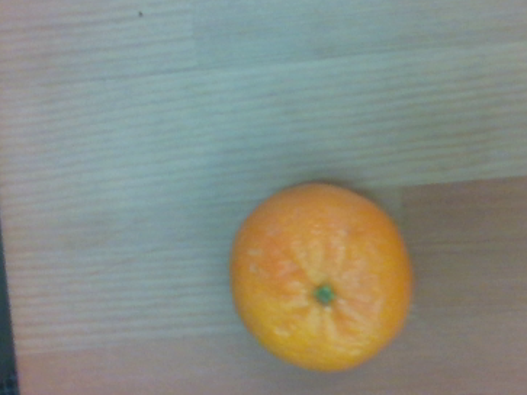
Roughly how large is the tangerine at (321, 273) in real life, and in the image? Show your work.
Actual span ≈ 5.2 cm
Opposite edges: (321, 183), (321, 369)
Apparent span = 369 − 183 = 186 px
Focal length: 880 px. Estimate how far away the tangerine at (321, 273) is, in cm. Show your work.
Depth = focal length × actual span / apparent span = 880 × 5.2 / 186 = 24.6 cm
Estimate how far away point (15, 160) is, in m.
0.285
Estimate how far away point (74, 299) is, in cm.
28.3
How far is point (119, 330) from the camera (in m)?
0.282
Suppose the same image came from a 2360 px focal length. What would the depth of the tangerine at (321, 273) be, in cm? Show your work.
Depth = focal length × actual span / apparent span = 2360 × 5.2 / 186 = 66.0 cm
